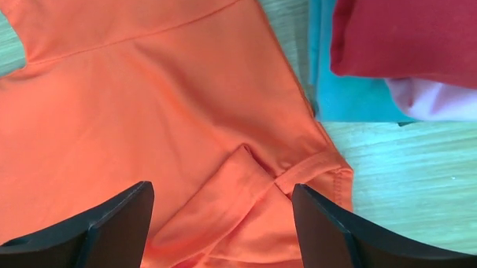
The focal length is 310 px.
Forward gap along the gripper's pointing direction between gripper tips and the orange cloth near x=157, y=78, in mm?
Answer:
Ignoring sideways offset, the orange cloth near x=157, y=78 is ahead of the fingertips along the gripper's pointing direction by 111mm.
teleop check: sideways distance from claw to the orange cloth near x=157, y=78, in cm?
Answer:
For the fingers to line up with the orange cloth near x=157, y=78, the hand should shift 5.0cm left.
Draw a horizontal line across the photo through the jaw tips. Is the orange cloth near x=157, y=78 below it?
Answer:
No.
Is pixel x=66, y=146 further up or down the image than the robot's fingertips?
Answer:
In the image, pixel x=66, y=146 appears further up.
